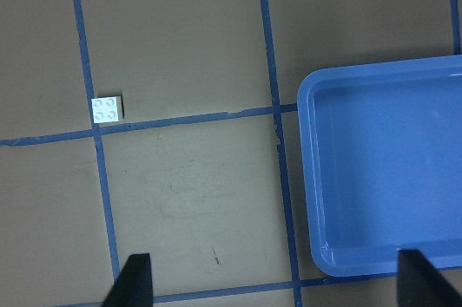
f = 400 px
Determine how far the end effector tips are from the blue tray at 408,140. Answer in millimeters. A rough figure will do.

Around 423 millimeters

